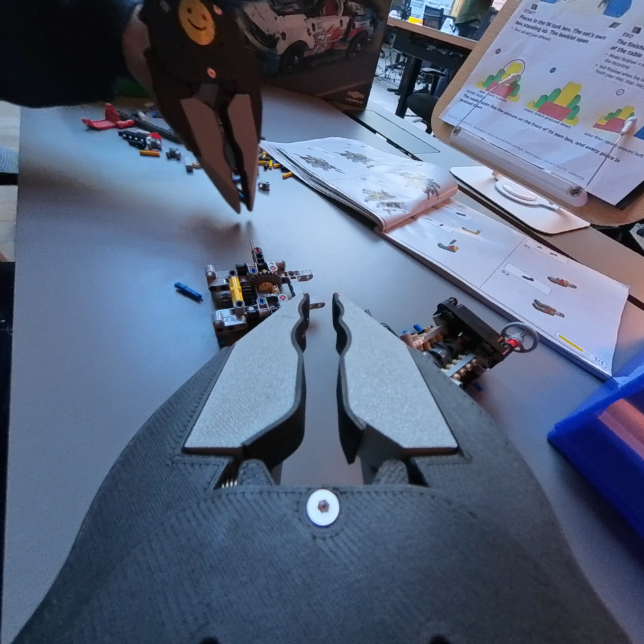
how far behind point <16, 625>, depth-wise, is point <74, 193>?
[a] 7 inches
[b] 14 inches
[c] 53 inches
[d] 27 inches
a
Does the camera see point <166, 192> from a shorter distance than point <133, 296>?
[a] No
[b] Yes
a
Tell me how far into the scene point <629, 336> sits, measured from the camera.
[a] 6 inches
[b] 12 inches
b
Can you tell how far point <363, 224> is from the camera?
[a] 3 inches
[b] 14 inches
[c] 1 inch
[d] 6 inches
b
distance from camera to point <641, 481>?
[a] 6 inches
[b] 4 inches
a
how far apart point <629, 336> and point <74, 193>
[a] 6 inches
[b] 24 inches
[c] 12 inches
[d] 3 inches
b
